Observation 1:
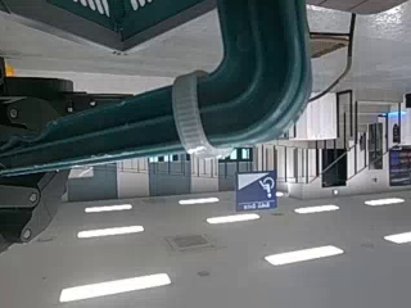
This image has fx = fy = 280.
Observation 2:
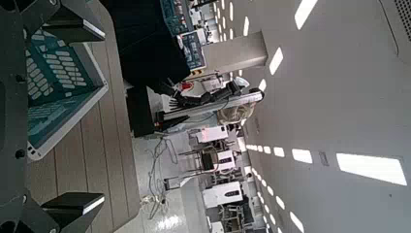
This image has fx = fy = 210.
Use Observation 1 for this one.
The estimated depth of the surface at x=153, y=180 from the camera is 7.00 m.
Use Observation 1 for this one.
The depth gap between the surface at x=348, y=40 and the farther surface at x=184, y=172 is 5.34 m.
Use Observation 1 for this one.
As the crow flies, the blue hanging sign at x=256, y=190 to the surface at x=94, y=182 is 4.68 m.
